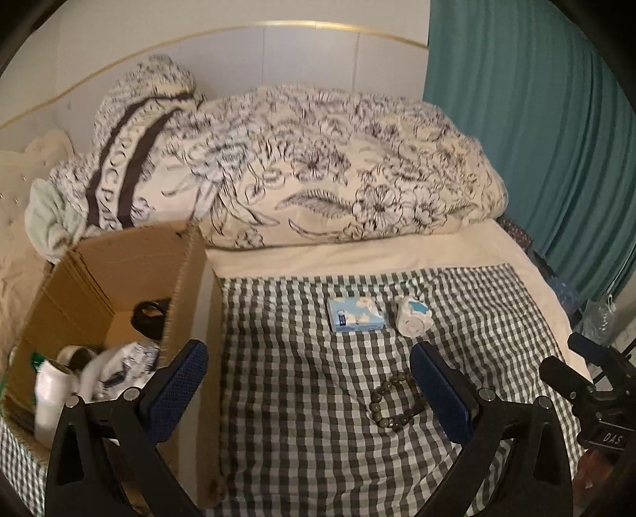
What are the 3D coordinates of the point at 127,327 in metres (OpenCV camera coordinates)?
(-0.283, 0.084, 0.302)

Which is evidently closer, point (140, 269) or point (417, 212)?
point (140, 269)

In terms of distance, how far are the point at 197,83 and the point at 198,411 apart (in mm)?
1191

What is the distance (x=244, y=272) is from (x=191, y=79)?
2.487 ft

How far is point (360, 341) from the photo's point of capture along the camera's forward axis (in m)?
0.32

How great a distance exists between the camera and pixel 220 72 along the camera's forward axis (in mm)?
740

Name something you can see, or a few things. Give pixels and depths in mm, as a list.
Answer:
- cardboard box (119, 270): 266 mm
- blue tissue pack (355, 315): 323 mm
- white pouch (412, 318): 298 mm
- bed (358, 254): 449 mm

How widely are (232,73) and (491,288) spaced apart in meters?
1.18

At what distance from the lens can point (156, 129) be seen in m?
0.34

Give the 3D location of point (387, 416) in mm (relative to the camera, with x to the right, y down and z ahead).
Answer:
(93, 167, 241)

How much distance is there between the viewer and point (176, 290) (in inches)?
6.93

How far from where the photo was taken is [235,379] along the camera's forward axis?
271 mm

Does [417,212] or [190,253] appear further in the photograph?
[417,212]

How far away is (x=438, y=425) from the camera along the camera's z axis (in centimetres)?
22.5

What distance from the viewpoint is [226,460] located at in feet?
0.63

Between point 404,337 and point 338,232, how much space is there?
214mm

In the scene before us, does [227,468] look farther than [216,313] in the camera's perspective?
No

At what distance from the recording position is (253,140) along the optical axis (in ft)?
1.28
